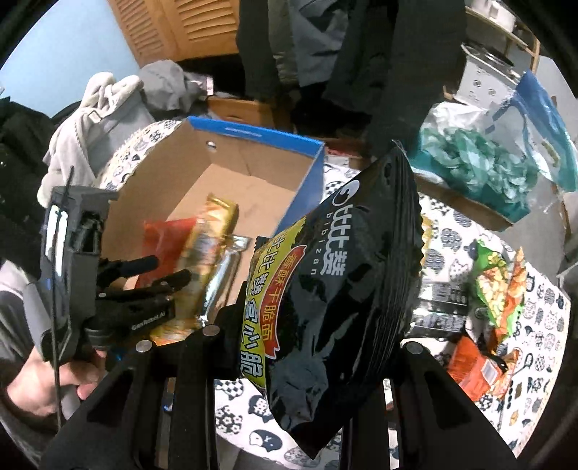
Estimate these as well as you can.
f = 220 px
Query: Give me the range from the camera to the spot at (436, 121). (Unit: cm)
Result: 36.3 centimetres
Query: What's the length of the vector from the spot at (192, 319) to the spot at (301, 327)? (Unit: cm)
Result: 20.8 centimetres
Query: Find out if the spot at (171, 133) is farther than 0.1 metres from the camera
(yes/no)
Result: Yes
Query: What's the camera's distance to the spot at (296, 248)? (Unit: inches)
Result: 3.2 inches
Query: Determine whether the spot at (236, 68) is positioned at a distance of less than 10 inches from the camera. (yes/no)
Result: No
